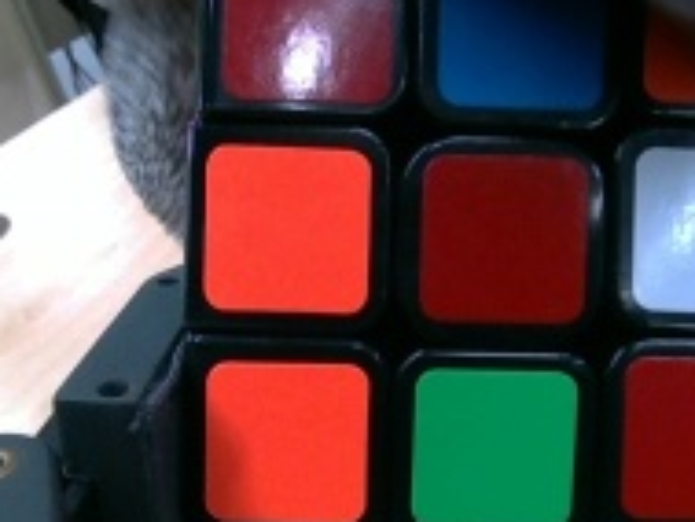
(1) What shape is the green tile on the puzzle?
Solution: A square with rounded corners
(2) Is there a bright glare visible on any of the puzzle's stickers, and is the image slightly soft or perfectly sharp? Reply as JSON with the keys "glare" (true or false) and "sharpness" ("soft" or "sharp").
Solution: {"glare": true, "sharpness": "soft"}
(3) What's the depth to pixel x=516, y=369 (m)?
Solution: 0.080
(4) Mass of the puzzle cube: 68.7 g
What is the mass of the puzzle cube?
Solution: The puzzle cube has a mass of 68.7 g.
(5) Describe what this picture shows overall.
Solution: A close-up view shows part of a black puzzle cube with coloured square tiles in orange-red, dark red, green, blue and a pale whitish shade. At the left are dark mechanical-looking parts, a fuzzy grey object and a light wood-like surface.
